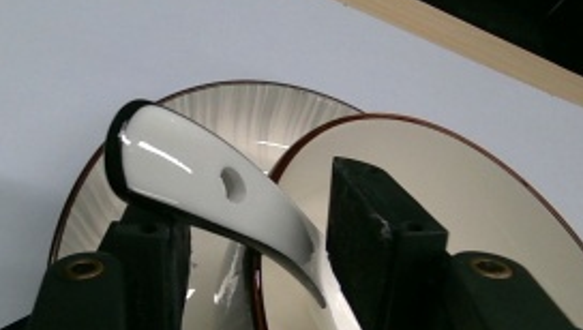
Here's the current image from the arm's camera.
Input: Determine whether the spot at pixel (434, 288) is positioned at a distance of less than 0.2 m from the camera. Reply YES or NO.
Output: YES
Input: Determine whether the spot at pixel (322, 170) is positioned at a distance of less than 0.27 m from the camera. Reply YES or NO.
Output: YES
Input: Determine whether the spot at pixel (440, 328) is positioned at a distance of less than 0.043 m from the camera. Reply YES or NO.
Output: NO
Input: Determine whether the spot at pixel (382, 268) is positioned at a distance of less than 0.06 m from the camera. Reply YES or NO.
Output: NO
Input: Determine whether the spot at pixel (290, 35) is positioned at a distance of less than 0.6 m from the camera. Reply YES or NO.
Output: YES
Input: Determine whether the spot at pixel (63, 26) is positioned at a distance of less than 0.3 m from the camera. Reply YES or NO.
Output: YES
